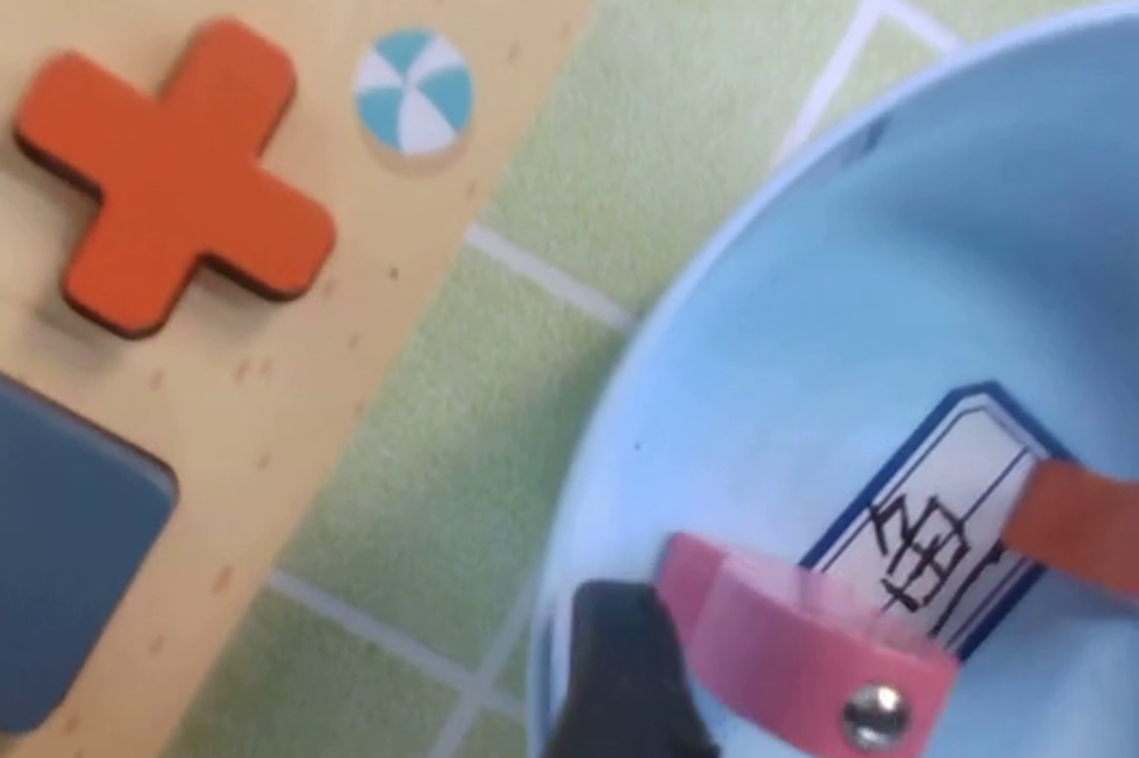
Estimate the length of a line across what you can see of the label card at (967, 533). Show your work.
Physical size ≈ 2.6 cm
Endpoints: (888, 464), (1028, 586)
Size in pixels = √((1028 - 888)² + (586 - 464)²) = 186 px
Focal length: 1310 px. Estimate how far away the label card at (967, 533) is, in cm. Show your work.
Distance = focal length × physical size / size in pixels = 1310 × 2.6 / 186 = 18.3 cm
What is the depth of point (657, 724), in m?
0.085
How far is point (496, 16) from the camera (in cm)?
16.3
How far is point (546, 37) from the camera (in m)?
0.164
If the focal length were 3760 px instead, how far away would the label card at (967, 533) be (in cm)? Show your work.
Distance = focal length × physical size / size in pixels = 3760 × 2.6 / 186 = 52.6 cm
